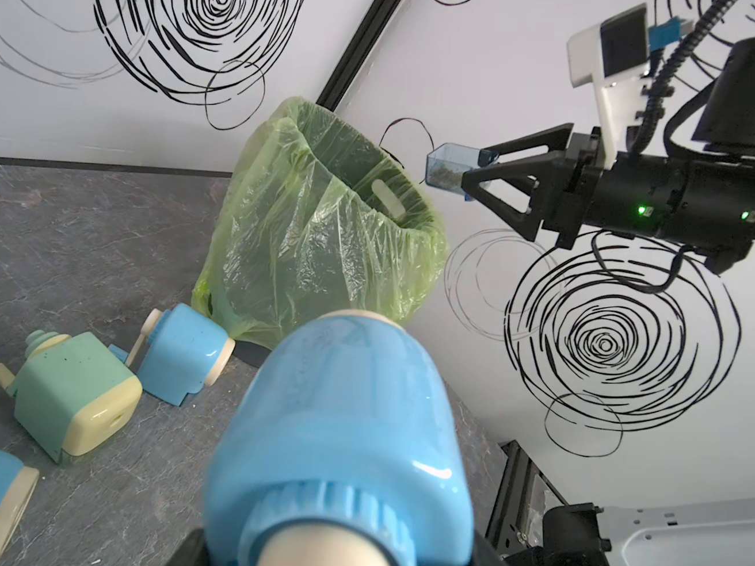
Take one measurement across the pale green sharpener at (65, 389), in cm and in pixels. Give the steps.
True size ≈ 8.3 cm
Edge pixels: (23, 426), (110, 351)
Apparent size = √((110 − 23)² + (426 − 351)²) = 115 px
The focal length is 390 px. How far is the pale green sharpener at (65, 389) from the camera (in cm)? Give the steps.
Distance from the camera = focal length × true size / apparent size = 390 × 8.3 / 115 = 28.1 cm
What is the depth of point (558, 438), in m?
0.73
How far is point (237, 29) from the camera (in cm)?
56.4
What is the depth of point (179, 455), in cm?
36.7
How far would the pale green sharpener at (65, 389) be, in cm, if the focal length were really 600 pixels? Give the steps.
Distance from the camera = focal length × true size / apparent size = 600 × 8.3 / 115 = 43.3 cm
